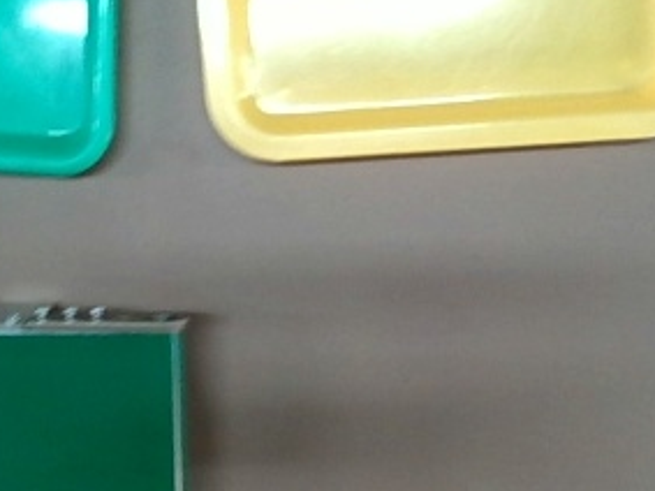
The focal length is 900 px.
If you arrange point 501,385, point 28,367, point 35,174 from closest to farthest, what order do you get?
point 28,367
point 35,174
point 501,385

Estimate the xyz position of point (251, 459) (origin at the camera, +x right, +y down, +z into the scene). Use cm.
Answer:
(-4.6, 12.8, 52.8)

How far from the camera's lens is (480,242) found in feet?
1.679

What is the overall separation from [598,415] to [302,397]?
0.566 ft

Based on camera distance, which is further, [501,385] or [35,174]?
[501,385]

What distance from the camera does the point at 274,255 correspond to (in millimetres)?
512

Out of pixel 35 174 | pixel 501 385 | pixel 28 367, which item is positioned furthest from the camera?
pixel 501 385

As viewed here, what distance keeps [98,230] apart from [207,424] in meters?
0.131

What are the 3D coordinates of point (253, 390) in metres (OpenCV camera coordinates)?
(-0.044, 0.085, 0.522)

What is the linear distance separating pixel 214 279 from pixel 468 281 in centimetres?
14.5

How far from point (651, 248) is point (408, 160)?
14.5 centimetres

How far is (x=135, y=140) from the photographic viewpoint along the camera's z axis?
50.3 centimetres

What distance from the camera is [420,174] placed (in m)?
0.506

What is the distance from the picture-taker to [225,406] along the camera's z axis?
52.4cm

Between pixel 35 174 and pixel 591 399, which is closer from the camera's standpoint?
pixel 35 174

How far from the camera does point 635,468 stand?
1.740 feet

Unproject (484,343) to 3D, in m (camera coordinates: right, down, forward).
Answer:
(0.090, 0.057, 0.519)

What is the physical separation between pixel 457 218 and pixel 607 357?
119 millimetres

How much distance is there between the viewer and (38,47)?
19.46 inches

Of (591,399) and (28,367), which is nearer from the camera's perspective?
(28,367)

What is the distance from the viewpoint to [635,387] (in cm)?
52.4

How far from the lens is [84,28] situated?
49.3 centimetres

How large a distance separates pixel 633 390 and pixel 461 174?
160mm
